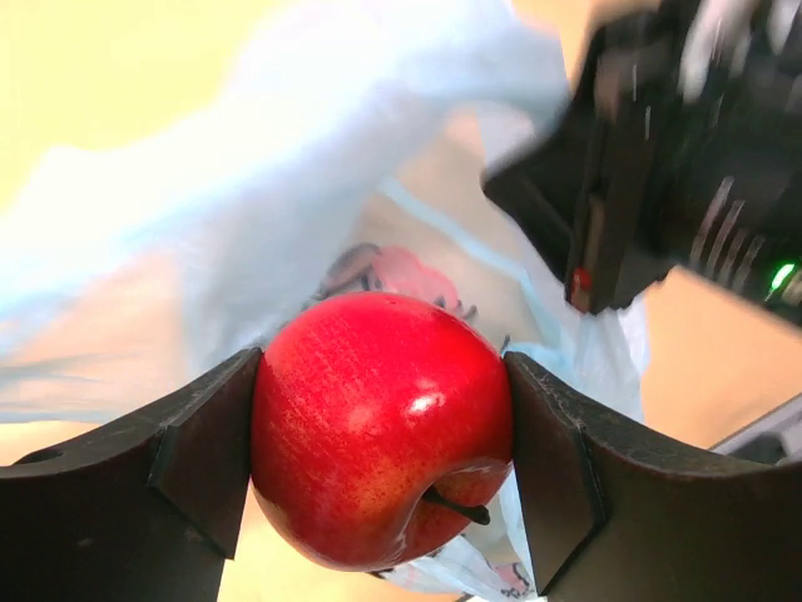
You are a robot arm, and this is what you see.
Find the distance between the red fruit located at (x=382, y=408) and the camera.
approx. 11 cm
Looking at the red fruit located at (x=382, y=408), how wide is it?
approx. 7 cm
